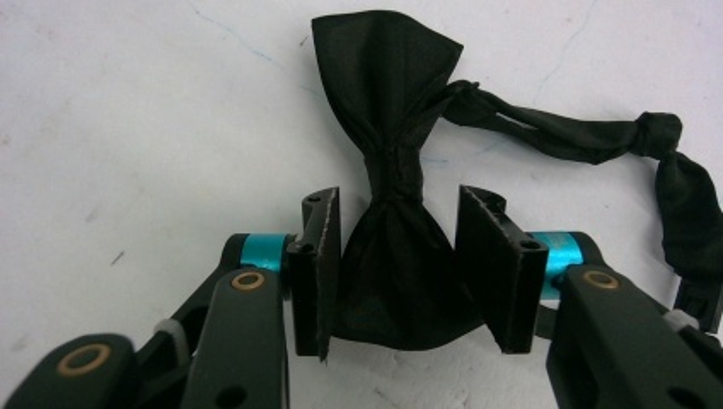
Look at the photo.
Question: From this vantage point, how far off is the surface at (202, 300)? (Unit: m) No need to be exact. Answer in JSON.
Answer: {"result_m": 0.07}

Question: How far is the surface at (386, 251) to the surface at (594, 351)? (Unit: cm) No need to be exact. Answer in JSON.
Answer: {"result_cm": 4}

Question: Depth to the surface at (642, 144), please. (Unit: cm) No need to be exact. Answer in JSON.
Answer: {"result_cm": 12}

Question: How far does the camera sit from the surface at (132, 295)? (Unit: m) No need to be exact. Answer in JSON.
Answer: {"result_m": 0.10}

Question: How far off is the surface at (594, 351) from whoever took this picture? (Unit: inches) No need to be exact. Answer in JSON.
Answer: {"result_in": 2}

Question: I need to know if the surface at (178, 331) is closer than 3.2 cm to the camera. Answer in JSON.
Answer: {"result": false}

